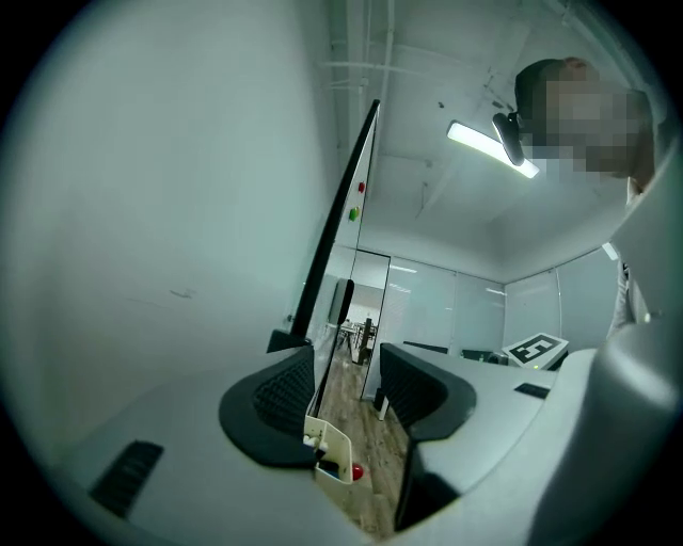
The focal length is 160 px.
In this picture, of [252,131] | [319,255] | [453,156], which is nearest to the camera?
[319,255]

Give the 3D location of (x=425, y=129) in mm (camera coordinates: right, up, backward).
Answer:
(1019, 1725, -1478)

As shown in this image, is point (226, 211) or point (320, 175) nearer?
point (226, 211)

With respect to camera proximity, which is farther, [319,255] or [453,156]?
[453,156]

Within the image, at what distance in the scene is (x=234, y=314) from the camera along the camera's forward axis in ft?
3.08

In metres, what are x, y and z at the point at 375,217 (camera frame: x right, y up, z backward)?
(0.590, 0.948, -2.801)

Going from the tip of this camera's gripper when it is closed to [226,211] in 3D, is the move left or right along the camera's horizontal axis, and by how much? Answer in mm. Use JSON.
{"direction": "left", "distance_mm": 629}

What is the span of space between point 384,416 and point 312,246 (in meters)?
2.42

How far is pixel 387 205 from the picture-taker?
2.85m

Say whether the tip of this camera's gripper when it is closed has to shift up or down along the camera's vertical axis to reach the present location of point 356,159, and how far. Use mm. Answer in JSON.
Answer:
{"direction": "up", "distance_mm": 245}

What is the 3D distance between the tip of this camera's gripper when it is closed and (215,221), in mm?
908

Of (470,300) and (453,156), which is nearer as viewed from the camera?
(453,156)

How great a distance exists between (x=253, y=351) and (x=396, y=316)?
6.231 ft

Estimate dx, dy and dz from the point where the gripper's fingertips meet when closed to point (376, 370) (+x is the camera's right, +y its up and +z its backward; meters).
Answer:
(0.474, -1.401, -1.949)

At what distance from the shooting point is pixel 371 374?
204.5 centimetres

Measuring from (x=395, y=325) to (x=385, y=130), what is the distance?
8.849 feet

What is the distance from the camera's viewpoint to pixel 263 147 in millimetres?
825

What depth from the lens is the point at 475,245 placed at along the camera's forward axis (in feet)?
7.93

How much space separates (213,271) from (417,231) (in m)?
2.83

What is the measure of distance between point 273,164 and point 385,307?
2.21 meters

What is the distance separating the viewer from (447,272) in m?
2.36

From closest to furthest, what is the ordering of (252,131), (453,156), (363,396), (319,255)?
(319,255) → (252,131) → (453,156) → (363,396)

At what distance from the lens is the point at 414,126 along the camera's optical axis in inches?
58.74

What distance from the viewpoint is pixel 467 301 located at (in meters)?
2.18

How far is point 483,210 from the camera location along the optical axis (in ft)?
7.31

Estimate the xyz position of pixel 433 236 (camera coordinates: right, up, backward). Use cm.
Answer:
(159.2, 57.9, -256.3)

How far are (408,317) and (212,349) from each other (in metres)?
2.31
